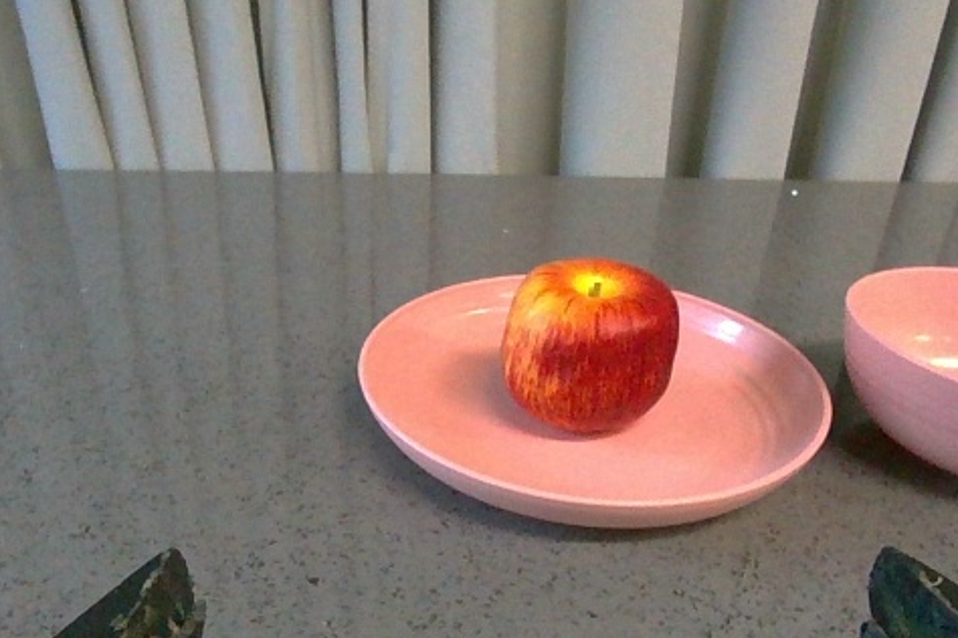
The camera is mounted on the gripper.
Tell me if the plate at (738, 420) is further right than the fingers. True or false?
True
Does reaching the apple mean moving the hand left or right? Reply in plain English.
It's right for the apple.
In the approach direction, what's the distance between the fingertips and the apple? Reply in plain English.
193 mm.
Is the gripper going to be short of the plate at (738, 420) even after moving 100 mm in the direction it points? True or false?
True
